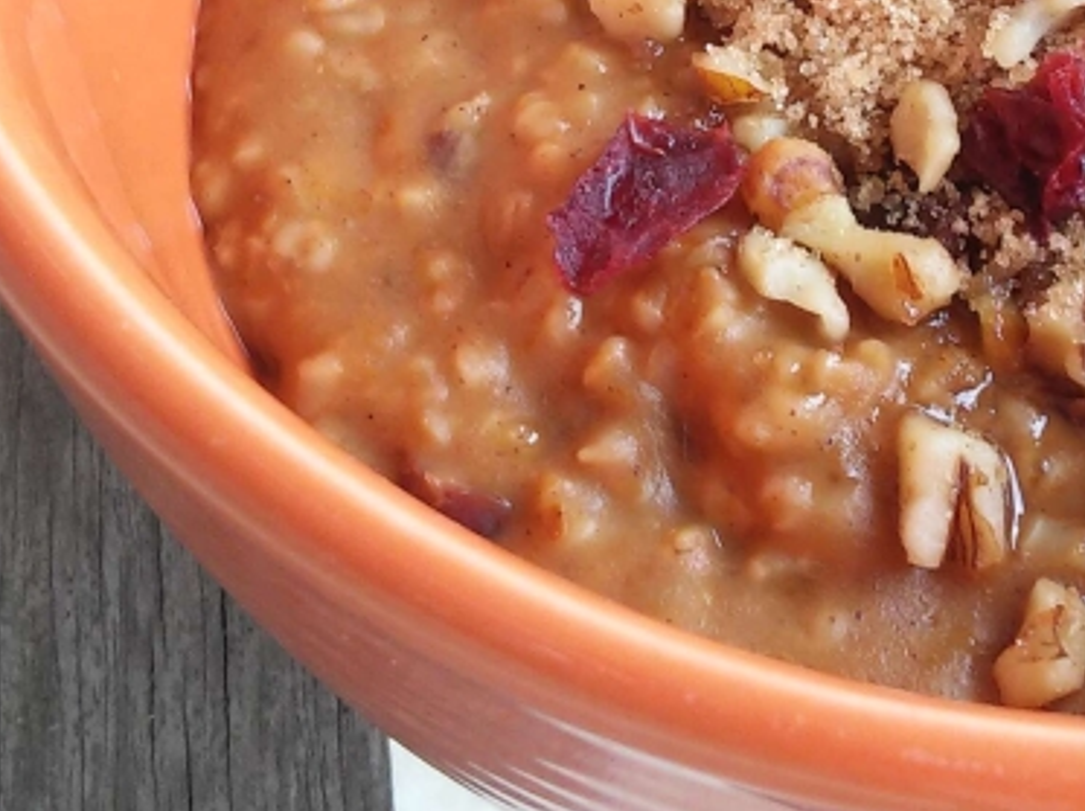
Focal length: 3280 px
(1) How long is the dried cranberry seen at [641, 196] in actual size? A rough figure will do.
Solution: 15 mm
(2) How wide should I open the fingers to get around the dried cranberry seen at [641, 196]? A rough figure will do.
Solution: 8 mm
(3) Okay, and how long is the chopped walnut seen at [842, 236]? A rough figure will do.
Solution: 17 mm
